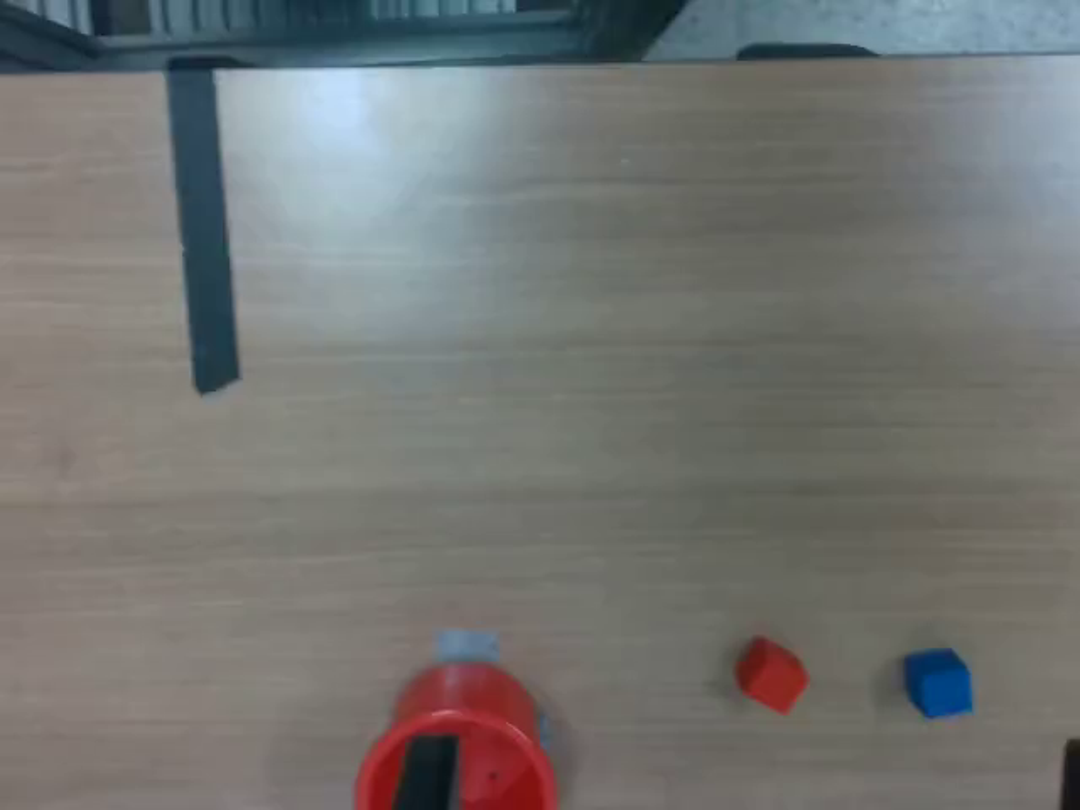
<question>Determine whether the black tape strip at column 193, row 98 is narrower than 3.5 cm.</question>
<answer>yes</answer>
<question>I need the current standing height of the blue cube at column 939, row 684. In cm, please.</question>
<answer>2.5 cm</answer>
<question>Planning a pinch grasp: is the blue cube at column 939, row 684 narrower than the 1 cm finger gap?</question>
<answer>no</answer>
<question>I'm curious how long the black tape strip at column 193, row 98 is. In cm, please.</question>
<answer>15.6 cm</answer>
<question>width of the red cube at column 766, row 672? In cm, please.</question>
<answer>3.4 cm</answer>
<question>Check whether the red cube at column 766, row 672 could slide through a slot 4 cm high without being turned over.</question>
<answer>yes</answer>
